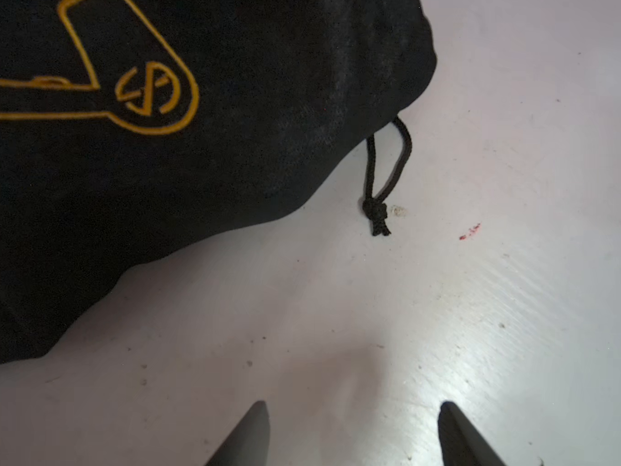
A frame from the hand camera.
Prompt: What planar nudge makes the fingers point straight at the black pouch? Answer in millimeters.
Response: left 65mm, up 79mm

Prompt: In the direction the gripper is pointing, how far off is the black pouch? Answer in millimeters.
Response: 36mm

